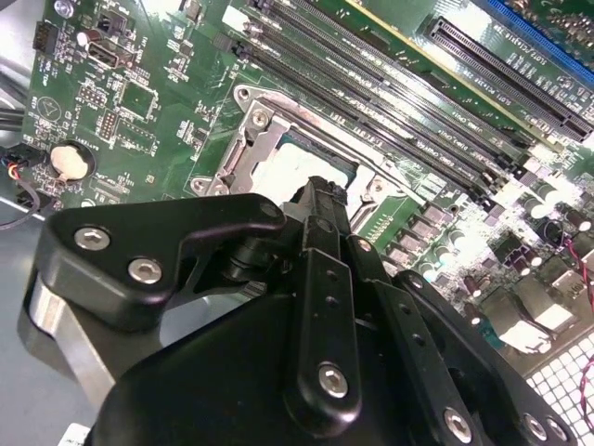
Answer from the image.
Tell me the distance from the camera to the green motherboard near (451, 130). approx. 176 mm
